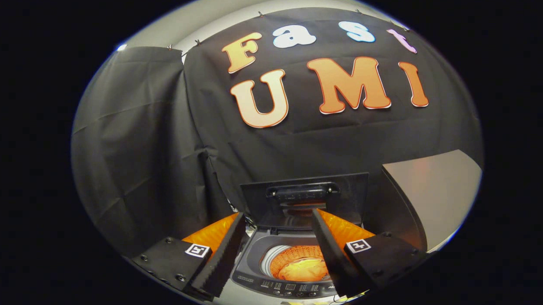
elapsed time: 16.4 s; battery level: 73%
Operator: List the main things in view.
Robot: gripper fingers, open dark machine, black curtain, colourful letters, pale panel
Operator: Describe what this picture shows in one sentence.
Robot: A gripper with two orange-and-black fingers reaches toward an open dark machine with something yellow-orange in its round opening, in front of a black curtain with letters reading "Fast UMI".
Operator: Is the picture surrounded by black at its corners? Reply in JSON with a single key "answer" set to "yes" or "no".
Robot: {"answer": "yes"}
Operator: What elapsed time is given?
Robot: 16.4 s
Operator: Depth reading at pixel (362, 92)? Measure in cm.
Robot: About 53.1cm.
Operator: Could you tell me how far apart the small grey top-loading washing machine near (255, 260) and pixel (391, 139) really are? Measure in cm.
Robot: About 87.4cm.
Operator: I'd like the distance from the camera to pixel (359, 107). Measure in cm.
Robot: About 56.9cm.
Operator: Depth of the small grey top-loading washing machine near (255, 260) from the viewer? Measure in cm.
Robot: About 36.0cm.
